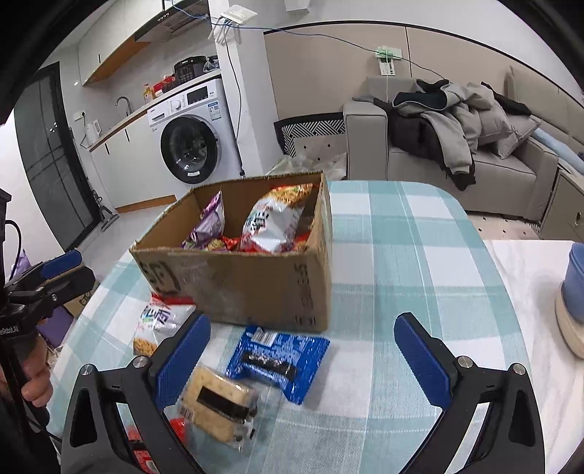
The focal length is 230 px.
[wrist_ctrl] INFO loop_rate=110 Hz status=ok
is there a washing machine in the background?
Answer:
Yes, there's a white front-loading one at the back left.
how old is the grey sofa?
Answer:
I can't tell the sofa's age from a photo.
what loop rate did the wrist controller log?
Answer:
110 Hz
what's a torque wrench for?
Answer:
It tightens a bolt or nut to a set torque.
How far off is the blue foil cookie packet located at 277,359 from whoever took this picture? Round it. Tell me briefly.
Answer:
Close to 18 centimeters.
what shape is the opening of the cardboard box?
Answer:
It's rectangular.
Given point 374,317 and point 208,104, return the one closer to the camera. Tell me briefly.
Answer:
Pretty sure it's point 374,317.
